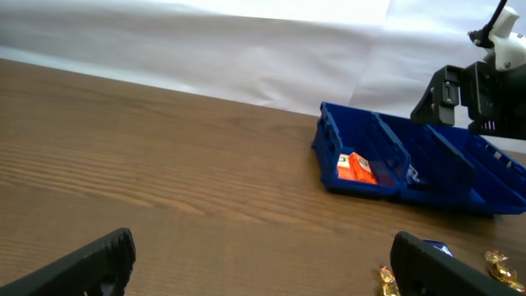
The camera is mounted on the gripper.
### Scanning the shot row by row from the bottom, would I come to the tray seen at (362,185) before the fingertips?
No.

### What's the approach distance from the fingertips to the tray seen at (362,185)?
It's 10.0in.

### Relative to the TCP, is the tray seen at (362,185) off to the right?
yes

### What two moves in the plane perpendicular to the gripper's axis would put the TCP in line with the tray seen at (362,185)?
Move the gripper 5.2in right and 5.6in down.

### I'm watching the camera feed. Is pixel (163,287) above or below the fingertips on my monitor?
In the frame, pixel (163,287) is below the fingertips.

